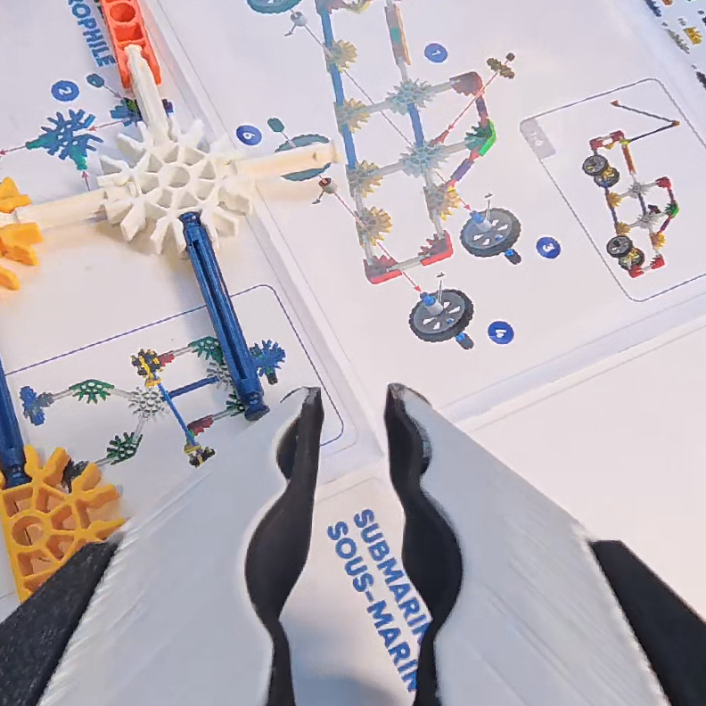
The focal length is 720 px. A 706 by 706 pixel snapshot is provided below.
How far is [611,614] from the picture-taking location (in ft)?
0.26

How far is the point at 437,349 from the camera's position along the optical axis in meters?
0.19

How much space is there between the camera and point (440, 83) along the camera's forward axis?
8.93 inches

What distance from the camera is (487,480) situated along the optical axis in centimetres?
10.5

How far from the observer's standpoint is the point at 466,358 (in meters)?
0.19
